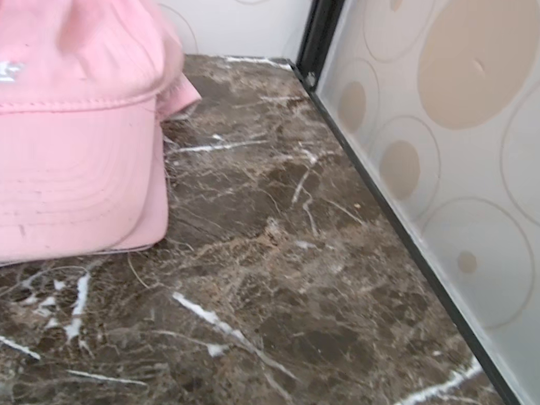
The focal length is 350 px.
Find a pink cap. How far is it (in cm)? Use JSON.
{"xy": [30, 50], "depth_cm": 19.2}
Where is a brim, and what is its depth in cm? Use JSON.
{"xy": [30, 185], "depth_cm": 16.8}
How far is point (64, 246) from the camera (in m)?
0.165
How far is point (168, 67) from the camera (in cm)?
24.9
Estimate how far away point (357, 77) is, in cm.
41.9
